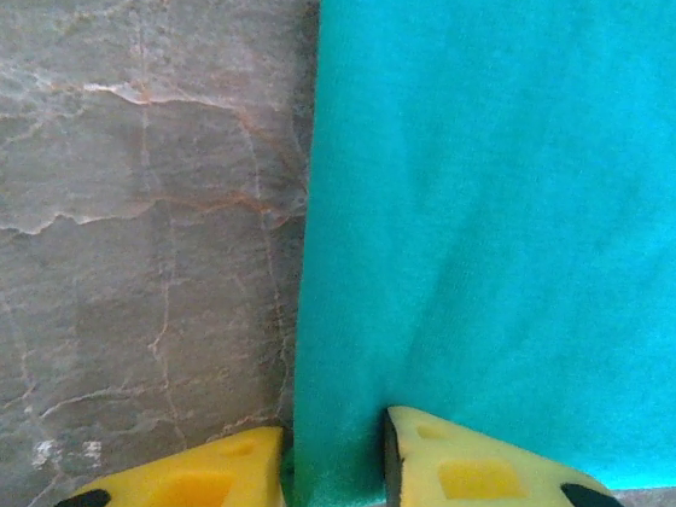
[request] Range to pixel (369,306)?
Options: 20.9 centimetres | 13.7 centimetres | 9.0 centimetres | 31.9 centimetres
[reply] 9.0 centimetres
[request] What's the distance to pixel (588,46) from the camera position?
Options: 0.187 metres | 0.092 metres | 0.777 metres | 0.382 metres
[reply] 0.092 metres
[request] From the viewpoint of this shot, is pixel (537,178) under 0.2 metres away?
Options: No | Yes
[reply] Yes
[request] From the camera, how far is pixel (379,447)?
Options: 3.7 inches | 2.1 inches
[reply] 3.7 inches
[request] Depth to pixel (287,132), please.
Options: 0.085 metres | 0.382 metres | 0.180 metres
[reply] 0.085 metres
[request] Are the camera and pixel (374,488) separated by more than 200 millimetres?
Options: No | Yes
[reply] No
